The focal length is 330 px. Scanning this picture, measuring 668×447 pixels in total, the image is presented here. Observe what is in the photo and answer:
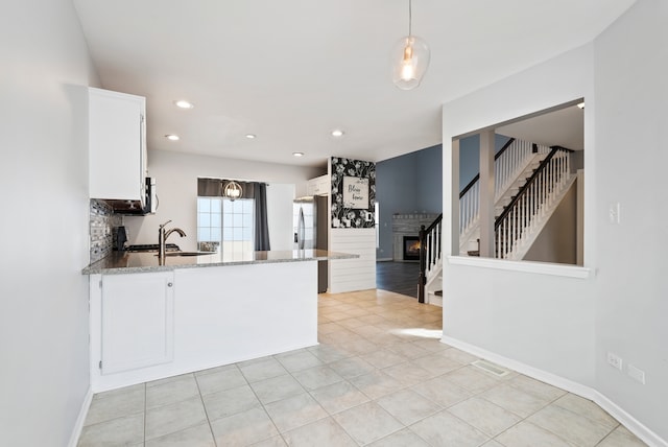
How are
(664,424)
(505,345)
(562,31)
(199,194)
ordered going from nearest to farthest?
1. (664,424)
2. (562,31)
3. (505,345)
4. (199,194)

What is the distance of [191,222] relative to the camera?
563 cm

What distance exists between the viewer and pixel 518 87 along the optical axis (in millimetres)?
2758

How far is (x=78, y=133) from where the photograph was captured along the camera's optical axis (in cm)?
201

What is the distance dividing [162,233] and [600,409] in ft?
12.2

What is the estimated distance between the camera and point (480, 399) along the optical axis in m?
2.27

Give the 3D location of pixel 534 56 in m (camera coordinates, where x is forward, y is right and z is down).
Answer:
(2.50, 1.54, -1.28)

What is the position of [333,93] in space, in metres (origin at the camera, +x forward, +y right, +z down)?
(3.15, -0.01, -1.26)

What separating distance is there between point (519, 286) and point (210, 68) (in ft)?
10.3

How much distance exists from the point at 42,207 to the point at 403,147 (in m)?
4.79

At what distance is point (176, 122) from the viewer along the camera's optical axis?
402 centimetres

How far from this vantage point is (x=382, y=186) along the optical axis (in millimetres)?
11719

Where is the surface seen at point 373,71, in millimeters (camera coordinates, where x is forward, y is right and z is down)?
(2711, 326, -1267)

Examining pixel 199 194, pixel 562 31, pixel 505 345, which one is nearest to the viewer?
pixel 562 31

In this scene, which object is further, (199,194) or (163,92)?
(199,194)

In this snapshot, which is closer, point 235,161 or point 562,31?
point 562,31

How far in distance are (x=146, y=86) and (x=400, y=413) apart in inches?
134

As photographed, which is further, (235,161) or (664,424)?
(235,161)

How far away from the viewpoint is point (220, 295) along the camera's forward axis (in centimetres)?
284

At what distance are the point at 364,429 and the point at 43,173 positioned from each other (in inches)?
81.9

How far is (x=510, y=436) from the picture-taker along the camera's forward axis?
6.13 ft

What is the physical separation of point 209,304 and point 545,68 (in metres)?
3.35

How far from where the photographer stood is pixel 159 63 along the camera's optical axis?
2.58 meters
